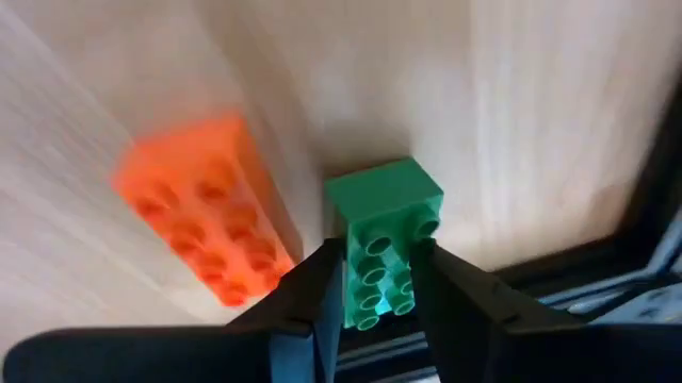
Q1. To center the green block at (380,250) on the gripper's axis, what sideways and vertical motion is required, in cm?
A1. right: 0.1; up: 0.5

Q2. For alignment with the orange block at (203,207), would you move the gripper left or right?
A2. left

Q3. For pointing straight at the orange block at (203,207), is the needed shift up or down in the camera frame?
A3. up

Q4. So how far away from us is the orange block at (203,207) in this picture, in cm? Digits only.
A4. 9.0

